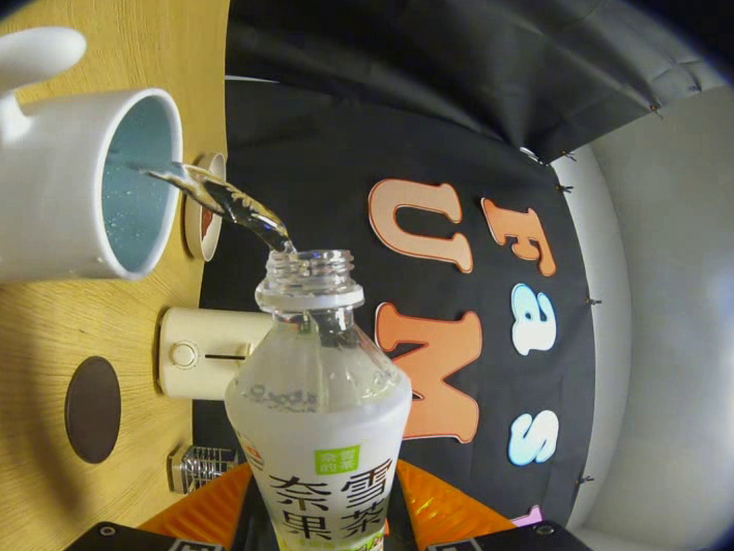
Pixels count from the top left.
How far does the camera sit from the spot at pixel x=437, y=458? No need to be exact. Reply in plain English. Answer: Depth: 678 mm.
Estimate the camera's range to the spot at pixel x=356, y=200. No need to be exact. Reply in plain English. Answer: Close to 870 mm.
Out of the spot at pixel x=93, y=473 and the spot at pixel x=402, y=100, which one is the farther away? Reply in plain English. Answer: the spot at pixel x=402, y=100
the depth at the spot at pixel x=549, y=360? No need to be exact. Reply in plain English. Answer: It's 959 mm away.
Estimate the camera's range to the spot at pixel x=615, y=247. No need to be exact. Reply in plain English. Answer: The spot at pixel x=615, y=247 sits about 1639 mm away.
